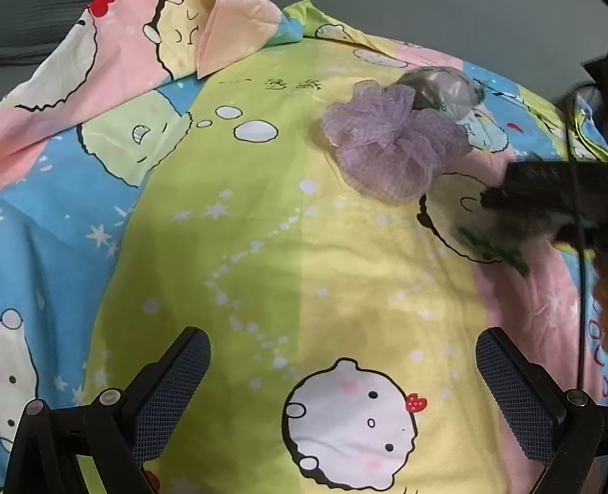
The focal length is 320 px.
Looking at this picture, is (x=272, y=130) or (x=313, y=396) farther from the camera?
(x=272, y=130)

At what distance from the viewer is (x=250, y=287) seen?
17.8 cm

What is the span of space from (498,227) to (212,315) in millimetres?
228

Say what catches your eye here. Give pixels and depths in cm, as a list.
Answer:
- sheet (242, 245): 19.1 cm
- pouf (392, 142): 21.6 cm

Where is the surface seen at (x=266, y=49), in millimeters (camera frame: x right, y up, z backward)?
(-59, 264, -369)

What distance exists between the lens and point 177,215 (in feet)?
0.651

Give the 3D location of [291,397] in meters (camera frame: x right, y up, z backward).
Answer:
(-0.008, -0.076, -0.149)

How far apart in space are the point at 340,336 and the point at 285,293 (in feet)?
0.127

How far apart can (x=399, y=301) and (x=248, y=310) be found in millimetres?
89

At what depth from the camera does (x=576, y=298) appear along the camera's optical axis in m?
0.202

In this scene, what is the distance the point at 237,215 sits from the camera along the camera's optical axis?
0.667 ft

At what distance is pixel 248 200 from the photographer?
211 millimetres

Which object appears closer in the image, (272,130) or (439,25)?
(272,130)

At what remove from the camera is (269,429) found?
0.138 metres

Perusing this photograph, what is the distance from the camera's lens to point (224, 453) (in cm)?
12.8

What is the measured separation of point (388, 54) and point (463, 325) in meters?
0.408

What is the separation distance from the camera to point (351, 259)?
19.6cm
